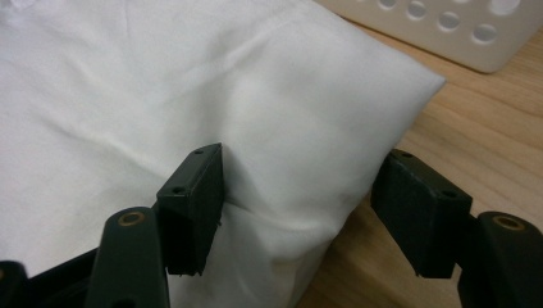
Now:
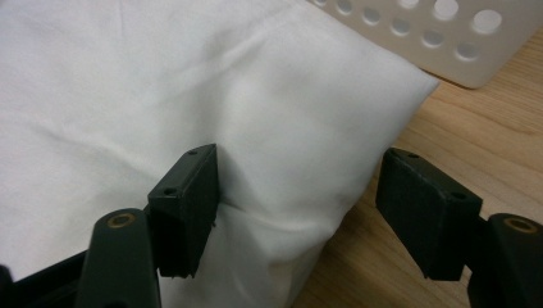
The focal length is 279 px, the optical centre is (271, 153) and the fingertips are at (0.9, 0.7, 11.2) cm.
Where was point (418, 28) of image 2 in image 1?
[433, 12]
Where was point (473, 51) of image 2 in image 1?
[489, 34]
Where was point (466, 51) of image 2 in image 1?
[483, 35]
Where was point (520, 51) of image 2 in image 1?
[535, 36]
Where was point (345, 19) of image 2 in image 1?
[358, 8]
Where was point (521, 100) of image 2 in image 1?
[537, 85]
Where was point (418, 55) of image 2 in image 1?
[433, 40]
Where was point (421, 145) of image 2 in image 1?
[436, 129]
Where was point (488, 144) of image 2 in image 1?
[503, 127]
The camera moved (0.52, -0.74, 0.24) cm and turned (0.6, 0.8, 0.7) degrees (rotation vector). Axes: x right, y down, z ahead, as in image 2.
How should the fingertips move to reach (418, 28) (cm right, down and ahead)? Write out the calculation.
Match in image 1: (433, 12)
Lens distortion: small
Corrected for the turn = (433, 12) rotated by (-0.6, -0.8, -0.7) degrees = (425, 15)
Shift in y = 15 - 28 = -13 px
Pixels from centre = 15 - 153 = -138 px
Depth = (focal length * move down - pixels from centre * move ahead) / shift = (279 * (-0.74) - (-138) * 0.24) / (-13) = (-206.46 - (-33.12)) / (-13) = -173.34 / (-13) = 13.3 cm
Right of the camera = (x - centre x) * depth / focal length = (418 - 271) * 13.3 / 279 = 7.0 cm
Down from the camera = (y - centre y) * depth / focal length = (28 - 153) * 13.3 / 279 = -6.0 cm
From the fingertips = (right, down, depth) - fingertips = (7.0, -6.0, 13.3) - (0.9, 0.7, 11.2) = (6.1, -6.7, 2.1) cm
Between the fingers? no
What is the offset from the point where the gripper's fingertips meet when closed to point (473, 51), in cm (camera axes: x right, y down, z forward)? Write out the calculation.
Match in image 1: (489, 34)
Lens distortion: small
Corrected for the turn = (489, 34) rotated by (-0.6, -0.8, -0.7) degrees = (480, 36)
Shift in y = 36 - 51 = -15 px
Pixels from centre = 36 - 153 = -117 px
Depth = (focal length * move down - pixels from centre * move ahead) / shift = (279 * (-0.74) - (-117) * 0.24) / (-15) = (-206.46 - (-28.08)) / (-15) = -178.38 / (-15) = 11.9 cm
Right of the camera = (x - centre x) * depth / focal length = (473 - 271) * 11.9 / 279 = 8.6 cm
Down from the camera = (y - centre y) * depth / focal length = (51 - 153) * 11.9 / 279 = -4.4 cm
From the fingertips = (right, down, depth) - fingertips = (8.6, -4.4, 11.9) - (0.9, 0.7, 11.2) = (7.7, -5.1, 0.7) cm
Between the fingers? no
